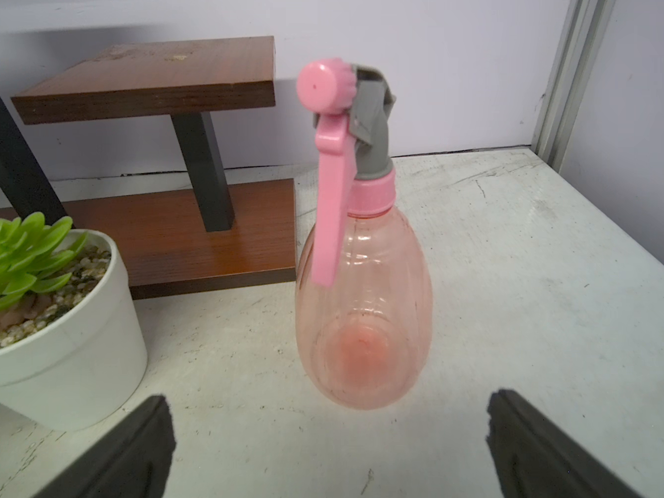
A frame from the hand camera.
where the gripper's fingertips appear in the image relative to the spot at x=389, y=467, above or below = above
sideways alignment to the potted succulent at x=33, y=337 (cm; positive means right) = -14
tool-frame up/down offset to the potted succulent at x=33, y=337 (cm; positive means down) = 3
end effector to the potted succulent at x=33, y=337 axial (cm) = 5
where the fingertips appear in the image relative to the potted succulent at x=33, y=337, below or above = below
